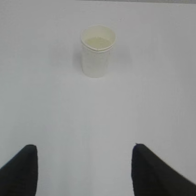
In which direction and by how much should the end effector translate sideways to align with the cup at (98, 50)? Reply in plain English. Measured left/right from the fingertips, the cup at (98, 50) sits 2.6 centimeters right.
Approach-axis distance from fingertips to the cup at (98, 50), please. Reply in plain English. The approach depth from the fingertips to the cup at (98, 50) is about 30.7 centimeters.
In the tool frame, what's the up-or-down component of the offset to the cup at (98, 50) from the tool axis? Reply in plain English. The vertical component of the cup at (98, 50)'s offset from the gripper axis, in the wrist image, is 1.8 centimeters up.
